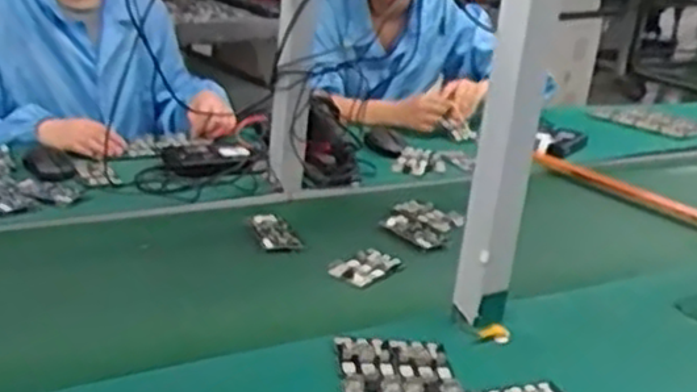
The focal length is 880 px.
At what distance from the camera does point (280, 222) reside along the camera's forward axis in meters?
1.193

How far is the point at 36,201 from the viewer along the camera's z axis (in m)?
1.166

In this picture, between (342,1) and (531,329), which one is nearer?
(531,329)

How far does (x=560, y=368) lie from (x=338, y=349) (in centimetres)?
24.0

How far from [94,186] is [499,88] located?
25.20 inches

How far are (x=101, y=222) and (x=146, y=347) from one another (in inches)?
12.71

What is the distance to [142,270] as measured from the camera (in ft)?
3.334

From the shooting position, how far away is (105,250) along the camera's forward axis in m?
1.066

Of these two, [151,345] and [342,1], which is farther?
[342,1]

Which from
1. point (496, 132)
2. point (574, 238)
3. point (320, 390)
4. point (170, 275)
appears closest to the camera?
point (320, 390)

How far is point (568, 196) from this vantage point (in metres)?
1.448

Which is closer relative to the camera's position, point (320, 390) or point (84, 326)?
point (320, 390)

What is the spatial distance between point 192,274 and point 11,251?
0.230 metres

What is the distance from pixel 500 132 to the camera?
901 mm

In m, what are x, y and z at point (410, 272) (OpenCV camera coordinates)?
(0.077, 0.096, 1.120)

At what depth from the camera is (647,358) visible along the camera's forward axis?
3.254ft

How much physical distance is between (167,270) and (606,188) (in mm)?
838

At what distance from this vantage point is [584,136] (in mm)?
1778

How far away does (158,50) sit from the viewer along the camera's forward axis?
165.0 centimetres

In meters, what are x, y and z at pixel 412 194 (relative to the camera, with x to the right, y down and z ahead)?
(0.100, -0.004, 1.416)

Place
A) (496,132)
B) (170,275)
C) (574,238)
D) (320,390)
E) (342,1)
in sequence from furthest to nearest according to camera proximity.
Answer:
1. (342,1)
2. (574,238)
3. (170,275)
4. (496,132)
5. (320,390)

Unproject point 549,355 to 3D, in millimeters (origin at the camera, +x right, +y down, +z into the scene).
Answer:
(210, 169, 962)

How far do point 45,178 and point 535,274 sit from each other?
2.274 ft
